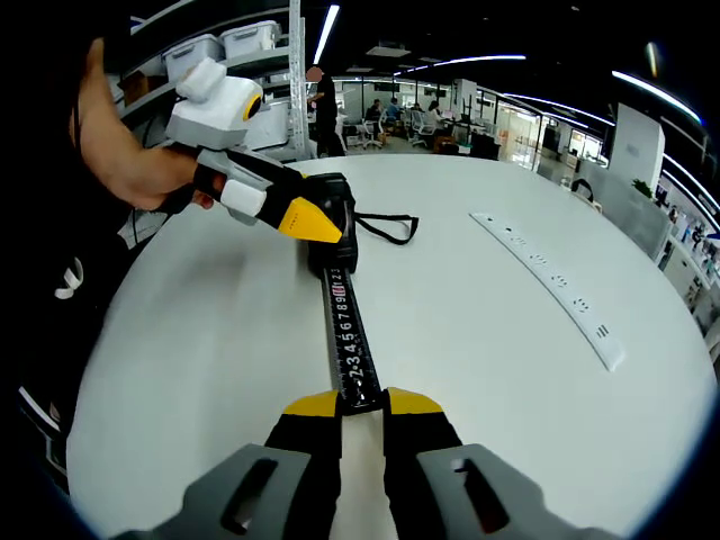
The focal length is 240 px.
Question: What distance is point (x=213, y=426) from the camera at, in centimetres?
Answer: It's 11.2 cm away.

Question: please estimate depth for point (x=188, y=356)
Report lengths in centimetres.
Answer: Approximately 15.2 cm.

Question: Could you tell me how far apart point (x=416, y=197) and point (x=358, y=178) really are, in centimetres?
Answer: I'd say 14.8 cm.

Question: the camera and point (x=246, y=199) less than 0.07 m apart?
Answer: No

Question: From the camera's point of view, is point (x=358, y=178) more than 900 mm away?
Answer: No

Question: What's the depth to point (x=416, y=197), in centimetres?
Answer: The camera is 38.2 cm from point (x=416, y=197).

